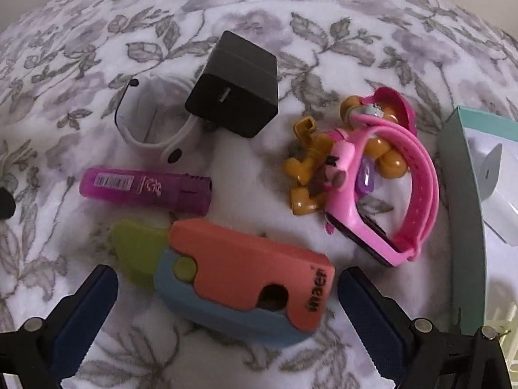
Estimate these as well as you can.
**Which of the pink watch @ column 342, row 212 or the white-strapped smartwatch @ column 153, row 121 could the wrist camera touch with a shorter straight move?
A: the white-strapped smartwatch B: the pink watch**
B

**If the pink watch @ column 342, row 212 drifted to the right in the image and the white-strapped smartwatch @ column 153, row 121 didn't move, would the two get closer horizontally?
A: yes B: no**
B

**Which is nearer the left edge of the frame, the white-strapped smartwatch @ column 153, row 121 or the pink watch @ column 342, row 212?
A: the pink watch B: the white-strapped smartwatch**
B

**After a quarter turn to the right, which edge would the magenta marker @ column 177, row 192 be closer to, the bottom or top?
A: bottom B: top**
B

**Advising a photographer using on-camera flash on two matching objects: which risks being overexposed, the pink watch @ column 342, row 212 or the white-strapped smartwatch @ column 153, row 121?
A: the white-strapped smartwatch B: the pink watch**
B

